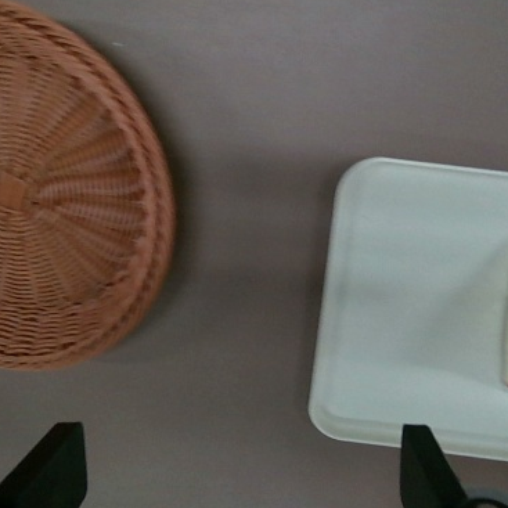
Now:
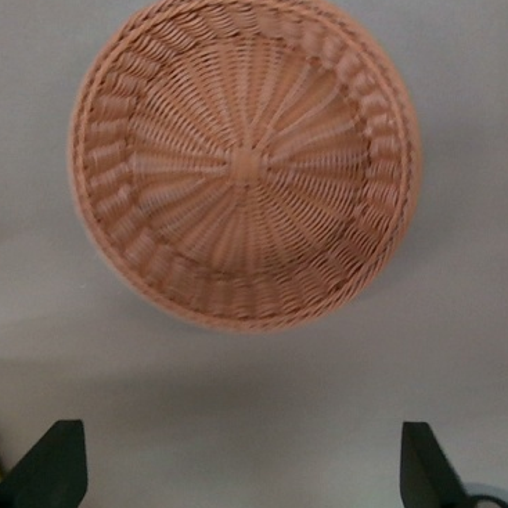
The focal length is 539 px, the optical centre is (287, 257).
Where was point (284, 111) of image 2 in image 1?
[65, 152]
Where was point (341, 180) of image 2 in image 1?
[108, 241]
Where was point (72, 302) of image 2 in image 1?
out of view
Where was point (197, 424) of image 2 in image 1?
out of view
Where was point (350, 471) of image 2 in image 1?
out of view
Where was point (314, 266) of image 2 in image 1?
[59, 316]
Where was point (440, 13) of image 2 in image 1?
[252, 112]
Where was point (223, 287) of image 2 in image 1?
out of view
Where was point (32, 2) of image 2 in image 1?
out of view
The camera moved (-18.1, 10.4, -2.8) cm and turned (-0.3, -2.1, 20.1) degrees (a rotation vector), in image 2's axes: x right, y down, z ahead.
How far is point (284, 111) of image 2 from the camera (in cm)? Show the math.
Match in image 1: (65, 152)
Lens distortion: small
Without the rotation = (65, 152) rotated by (0.3, 2.1, -20.1) degrees = (65, 229)
Disparity in x = 65 - 284 = -219 px
Pixels from centre = 65 - 287 = -222 px
Depth = (focal length * move right - pixels from centre * move ahead) / disparity = (539 * (-18.1) - (-222) * (-2.8)) / (-219) = (-9755.9 - 621.6) / (-219) = -10377.5 / (-219) = 47.4 cm
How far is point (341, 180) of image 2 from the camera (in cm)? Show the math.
Match in image 1: (108, 241)
Lens distortion: small
Without the rotation = (108, 241) rotated by (0.3, 2.1, -20.1) degrees = (134, 297)
Disparity in x = 134 - 341 = -207 px
Pixels from centre = 134 - 287 = -153 px
Depth = (focal length * move right - pixels from centre * move ahead) / disparity = (539 * (-18.1) - (-153) * (-2.8)) / (-207) = (-9755.9 - 428.4) / (-207) = -10184.3 / (-207) = 49.2 cm
